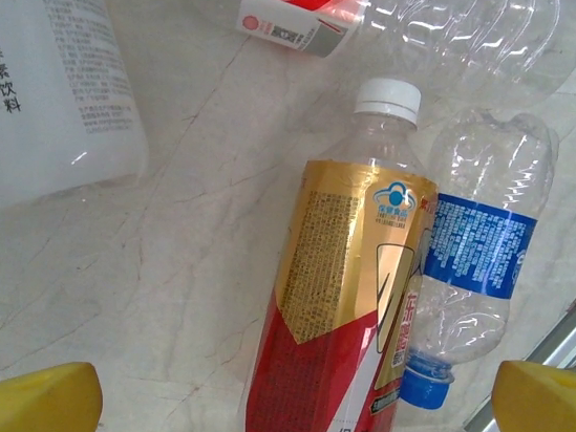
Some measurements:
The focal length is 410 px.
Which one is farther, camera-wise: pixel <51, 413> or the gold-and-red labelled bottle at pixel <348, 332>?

The gold-and-red labelled bottle at pixel <348, 332>

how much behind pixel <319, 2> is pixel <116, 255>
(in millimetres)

47 mm

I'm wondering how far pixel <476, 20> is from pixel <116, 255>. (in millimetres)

204 mm

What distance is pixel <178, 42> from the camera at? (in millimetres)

209 mm

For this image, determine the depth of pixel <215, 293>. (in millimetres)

224 mm

